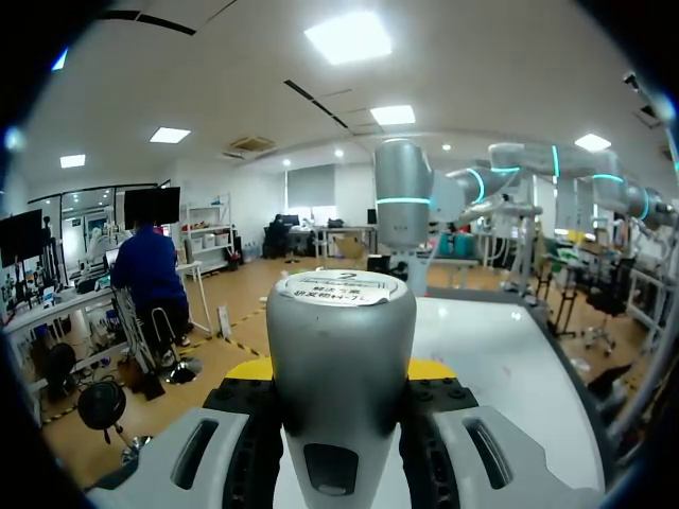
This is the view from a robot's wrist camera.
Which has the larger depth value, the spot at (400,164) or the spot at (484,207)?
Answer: spot at (484,207)
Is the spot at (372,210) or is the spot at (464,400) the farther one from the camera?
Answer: spot at (372,210)
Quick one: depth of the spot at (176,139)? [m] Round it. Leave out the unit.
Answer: 2.5
